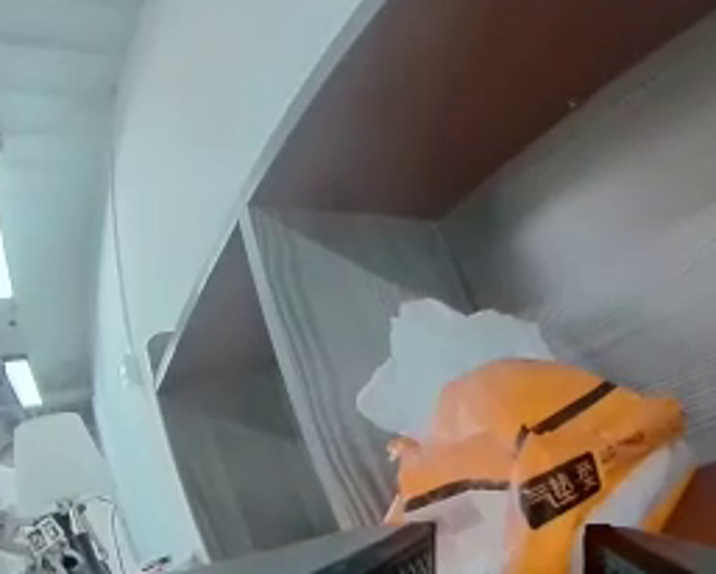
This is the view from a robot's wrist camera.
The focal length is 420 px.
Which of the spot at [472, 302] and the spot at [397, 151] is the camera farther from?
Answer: The spot at [472, 302]
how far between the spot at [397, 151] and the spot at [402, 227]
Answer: ~6.5 cm
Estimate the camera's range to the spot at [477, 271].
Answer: ~26.0 cm
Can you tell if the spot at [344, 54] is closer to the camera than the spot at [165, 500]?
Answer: Yes
